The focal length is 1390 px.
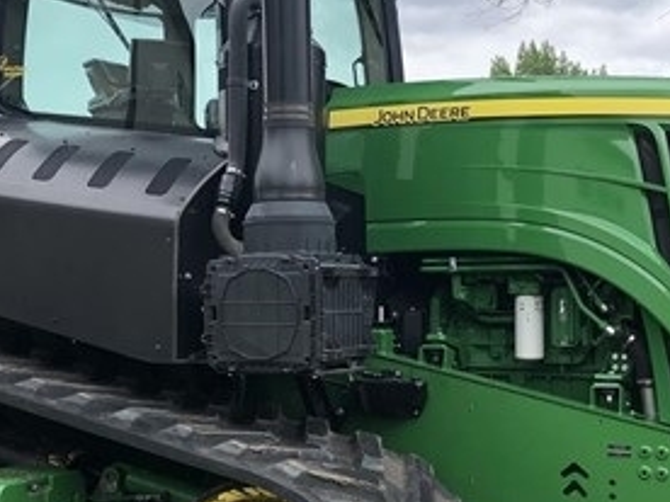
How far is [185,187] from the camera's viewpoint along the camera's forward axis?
4.47m

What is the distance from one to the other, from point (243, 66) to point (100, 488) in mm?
1539

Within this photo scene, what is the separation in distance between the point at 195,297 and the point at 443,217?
1.03 m

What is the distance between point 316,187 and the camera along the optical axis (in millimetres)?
4355

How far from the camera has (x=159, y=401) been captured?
4.62m

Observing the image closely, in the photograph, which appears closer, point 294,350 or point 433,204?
point 294,350

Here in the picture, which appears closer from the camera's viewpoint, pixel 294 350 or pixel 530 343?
pixel 294 350

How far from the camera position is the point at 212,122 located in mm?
4876

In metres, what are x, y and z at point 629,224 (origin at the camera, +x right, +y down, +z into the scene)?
(0.98, -0.09, 4.66)

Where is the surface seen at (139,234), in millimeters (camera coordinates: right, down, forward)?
(-626, -53, 4452)

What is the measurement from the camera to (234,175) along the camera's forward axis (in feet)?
14.7

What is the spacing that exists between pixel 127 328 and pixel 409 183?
120 cm

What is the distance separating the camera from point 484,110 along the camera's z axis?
4909mm

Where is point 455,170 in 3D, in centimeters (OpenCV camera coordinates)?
(43, -28, 497)

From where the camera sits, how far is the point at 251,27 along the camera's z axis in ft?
14.9

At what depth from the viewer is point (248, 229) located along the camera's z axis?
171 inches

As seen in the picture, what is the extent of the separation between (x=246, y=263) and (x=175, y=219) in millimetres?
314

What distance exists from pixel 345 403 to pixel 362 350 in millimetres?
595

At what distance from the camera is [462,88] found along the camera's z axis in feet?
16.4

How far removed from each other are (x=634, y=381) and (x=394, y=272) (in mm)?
996
